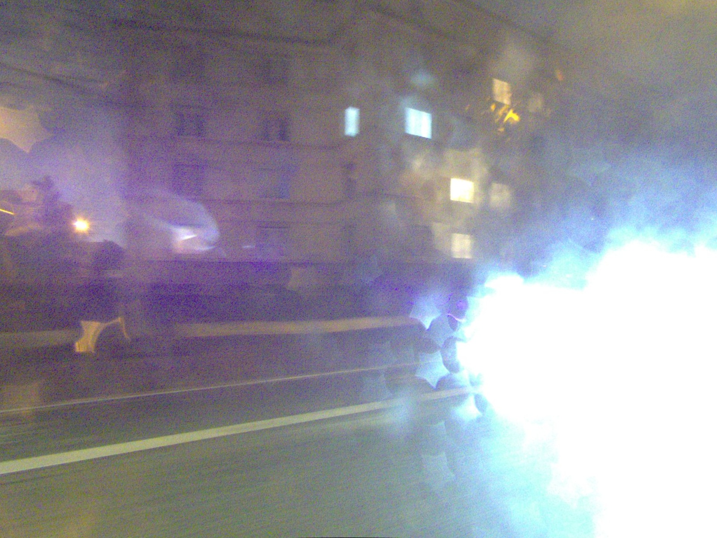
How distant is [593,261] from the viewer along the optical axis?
104ft

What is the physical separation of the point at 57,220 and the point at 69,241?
0.71 metres

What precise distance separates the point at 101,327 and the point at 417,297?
8.48 m

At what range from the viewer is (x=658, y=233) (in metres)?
36.5

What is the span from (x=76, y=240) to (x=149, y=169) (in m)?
5.19

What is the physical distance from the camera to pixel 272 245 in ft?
78.1

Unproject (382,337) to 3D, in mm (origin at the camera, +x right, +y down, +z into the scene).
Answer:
(578, 1572, 10564)

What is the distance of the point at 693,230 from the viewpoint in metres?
39.9

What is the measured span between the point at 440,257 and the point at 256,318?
14589 millimetres

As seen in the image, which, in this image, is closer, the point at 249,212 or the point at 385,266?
the point at 385,266

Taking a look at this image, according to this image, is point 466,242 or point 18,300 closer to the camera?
point 18,300

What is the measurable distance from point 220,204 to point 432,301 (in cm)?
1400

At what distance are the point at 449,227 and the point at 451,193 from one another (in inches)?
67.7

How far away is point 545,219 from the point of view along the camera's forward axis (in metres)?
28.4

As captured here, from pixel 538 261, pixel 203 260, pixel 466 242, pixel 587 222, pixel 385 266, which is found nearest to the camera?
pixel 385 266

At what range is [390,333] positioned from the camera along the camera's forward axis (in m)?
10.9

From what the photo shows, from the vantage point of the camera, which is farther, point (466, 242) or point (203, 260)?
point (466, 242)

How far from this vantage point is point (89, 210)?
13147 mm

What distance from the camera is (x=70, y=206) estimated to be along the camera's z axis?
12749 millimetres

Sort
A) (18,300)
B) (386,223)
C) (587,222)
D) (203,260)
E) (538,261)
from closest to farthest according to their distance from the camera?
(18,300)
(386,223)
(203,260)
(538,261)
(587,222)

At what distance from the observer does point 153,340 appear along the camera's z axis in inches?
336

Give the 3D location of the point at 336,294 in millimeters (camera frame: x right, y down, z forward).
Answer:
(-592, 652, 11872)

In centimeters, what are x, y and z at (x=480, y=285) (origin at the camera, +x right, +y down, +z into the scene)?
(689, 91, 2504)
